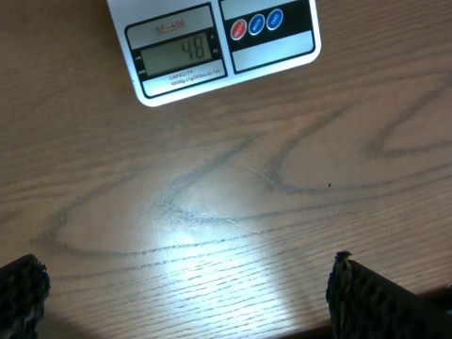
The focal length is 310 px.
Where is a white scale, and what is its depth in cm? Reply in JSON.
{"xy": [201, 45], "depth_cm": 23.4}
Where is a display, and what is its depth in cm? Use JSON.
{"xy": [185, 52], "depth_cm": 23.4}
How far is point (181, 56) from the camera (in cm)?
23.5
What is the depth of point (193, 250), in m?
0.280
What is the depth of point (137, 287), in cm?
28.3
